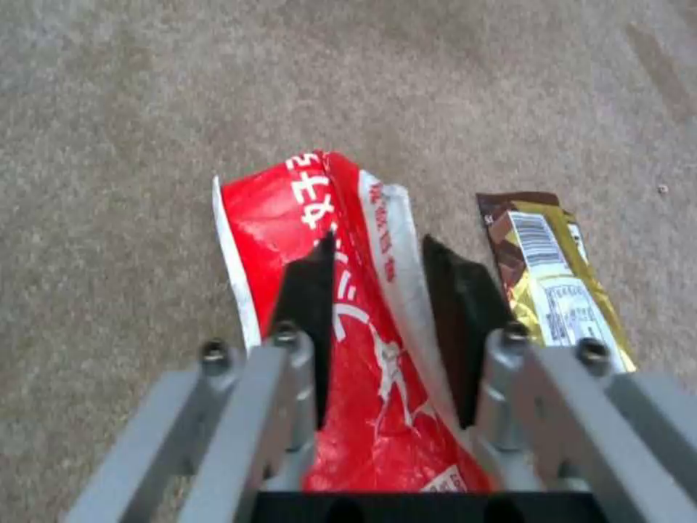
point x=481, y=26 depth from viewpoint (cm): 32
sensor-to-point x=315, y=282 distance (cm): 10
direct distance point x=140, y=375–point x=481, y=26 (cm): 34
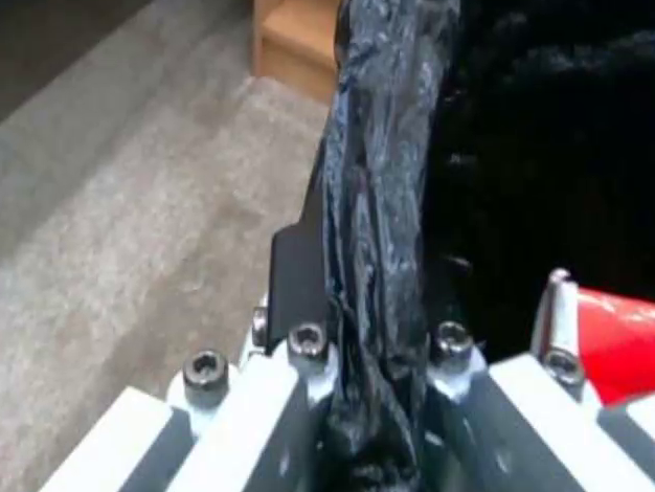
point x=343, y=295 depth from viewpoint (cm): 10
sensor-to-point x=135, y=86 distance (cm): 71
direct distance point x=388, y=18–point x=137, y=35 (cm): 77
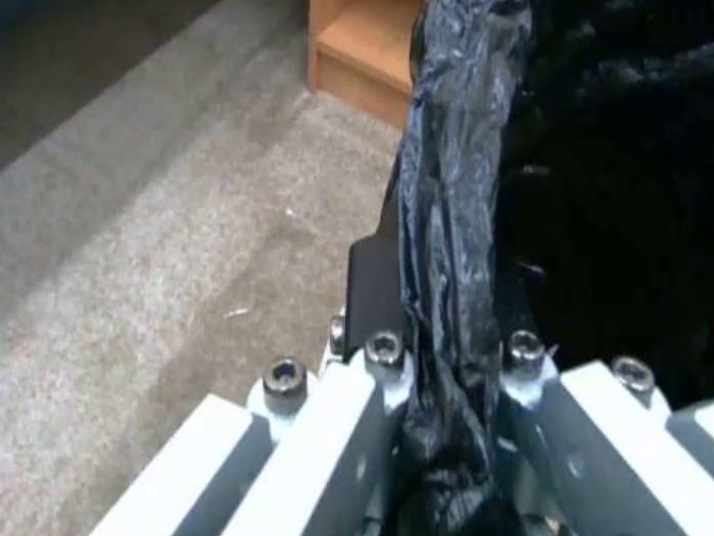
point x=75, y=484 depth from viewpoint (cm): 42
sensor-to-point x=145, y=18 distance (cm): 79
direct distance point x=145, y=18–point x=159, y=311 (cm): 45
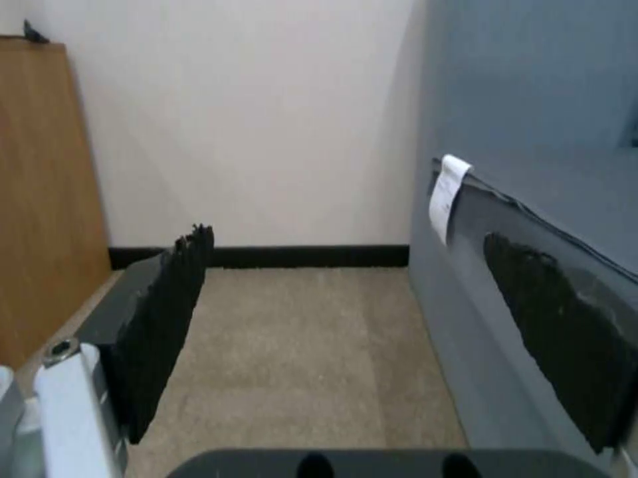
point x=615, y=50 depth from viewpoint (cm): 58
sensor-to-point x=18, y=278 distance (cm): 62
direct distance point x=615, y=50–point x=460, y=133 (cm): 28
